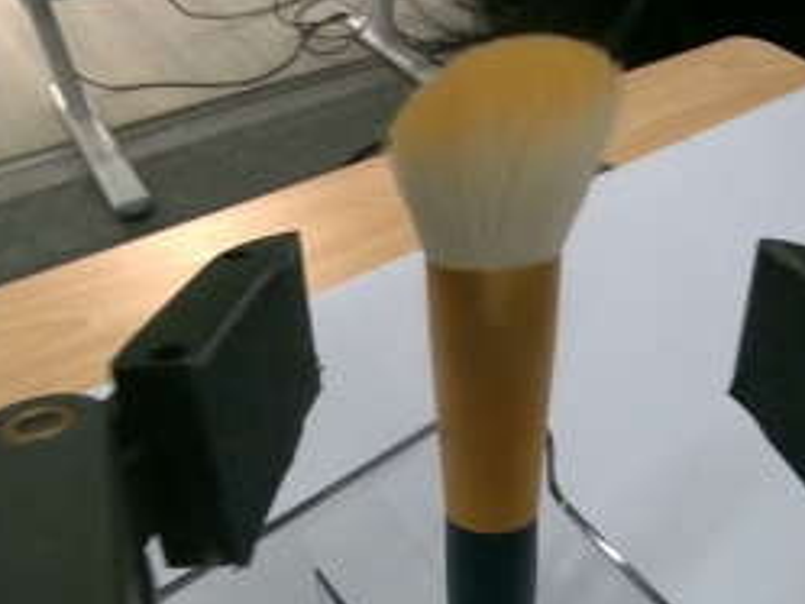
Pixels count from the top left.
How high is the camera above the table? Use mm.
208 millimeters
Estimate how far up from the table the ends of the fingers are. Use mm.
131 millimeters
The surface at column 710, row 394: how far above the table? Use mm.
0 millimeters
